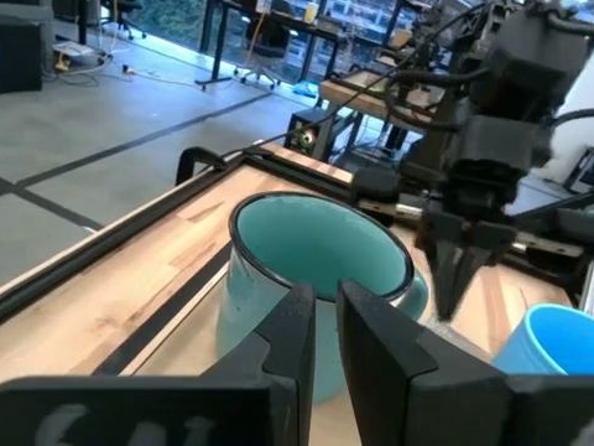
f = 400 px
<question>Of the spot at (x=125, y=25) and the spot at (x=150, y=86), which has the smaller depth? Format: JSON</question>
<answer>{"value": "spot at (x=150, y=86)"}</answer>
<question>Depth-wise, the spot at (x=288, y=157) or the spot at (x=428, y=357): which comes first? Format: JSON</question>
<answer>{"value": "spot at (x=428, y=357)"}</answer>
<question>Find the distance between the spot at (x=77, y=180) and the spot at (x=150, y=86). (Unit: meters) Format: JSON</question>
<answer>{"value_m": 2.19}</answer>
